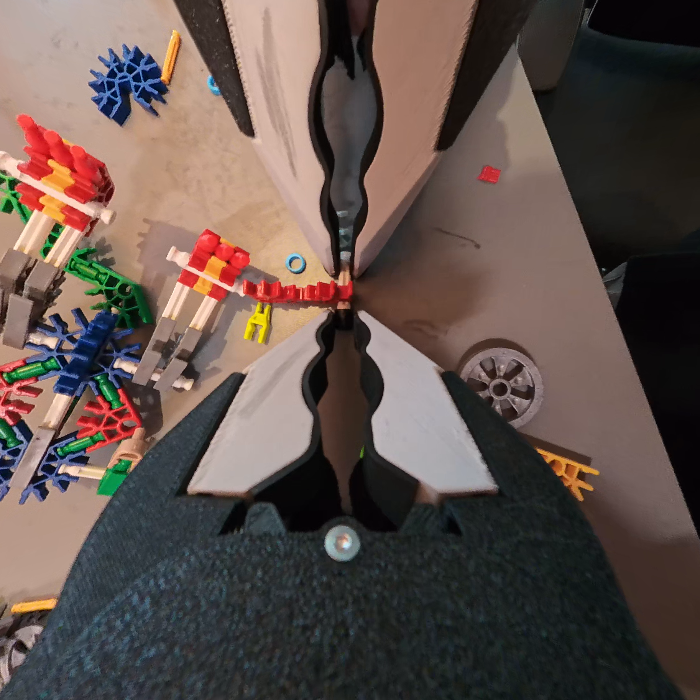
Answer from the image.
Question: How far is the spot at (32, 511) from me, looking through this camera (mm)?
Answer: 164mm, roughly.

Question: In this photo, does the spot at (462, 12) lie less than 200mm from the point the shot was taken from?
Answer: Yes

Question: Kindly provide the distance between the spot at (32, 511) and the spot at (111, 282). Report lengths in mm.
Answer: About 129mm, straight-line.

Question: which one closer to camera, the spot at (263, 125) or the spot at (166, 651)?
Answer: It's the spot at (166, 651).

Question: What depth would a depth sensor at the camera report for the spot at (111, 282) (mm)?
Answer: 154mm or so.

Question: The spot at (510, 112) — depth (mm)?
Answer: Roughly 149mm.

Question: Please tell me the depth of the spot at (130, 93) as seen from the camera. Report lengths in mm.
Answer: 159mm, roughly.

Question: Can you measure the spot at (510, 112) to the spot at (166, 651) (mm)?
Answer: About 214mm, straight-line.

